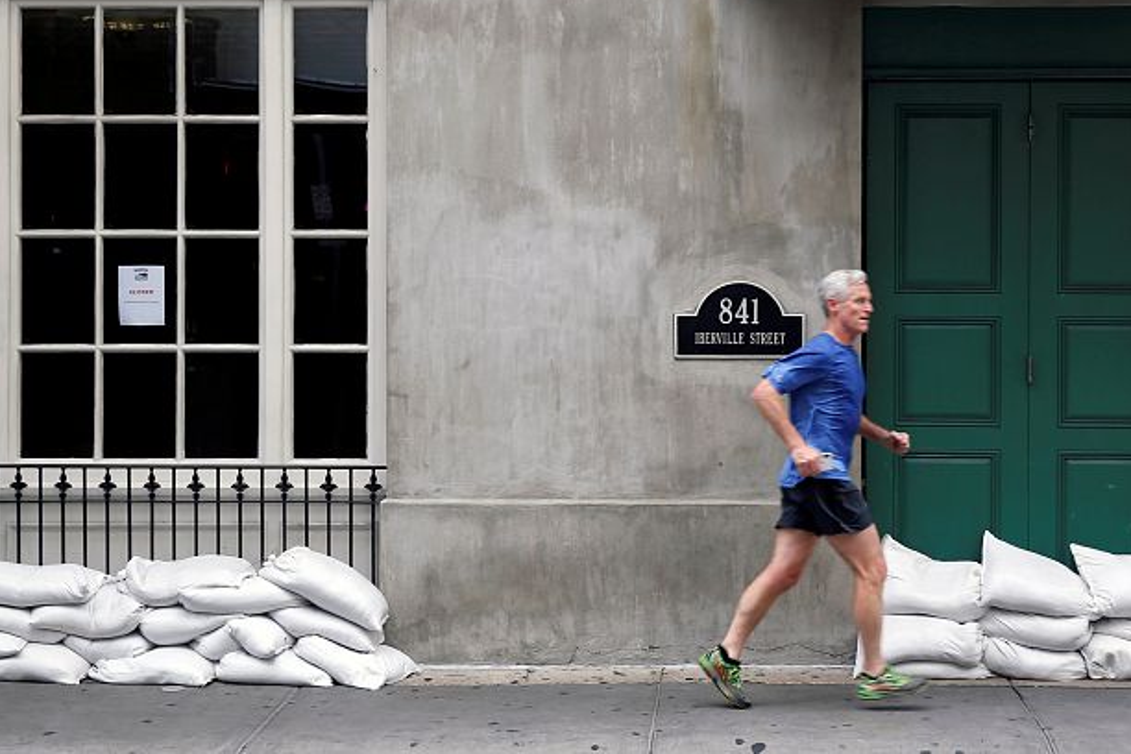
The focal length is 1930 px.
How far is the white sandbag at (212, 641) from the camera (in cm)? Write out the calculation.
Edge pixels: (191, 647), (231, 628)
Real size ≈ 20.4 cm
Size in pixels = sqrt((231 - 191)^2 + (647 - 628)^2) = 44 px
Depth = focal length * real size / size in pixels = 1930 * 20.4 / 44 = 894.8 cm
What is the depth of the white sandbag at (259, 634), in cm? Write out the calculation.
Edge pixels: (230, 636), (291, 637)
Real size ≈ 28.1 cm
Size in pixels = sqrt((291 - 230)^2 + (637 - 636)^2) = 61 px
Depth = focal length * real size / size in pixels = 1930 * 28.1 / 61 = 889.1 cm
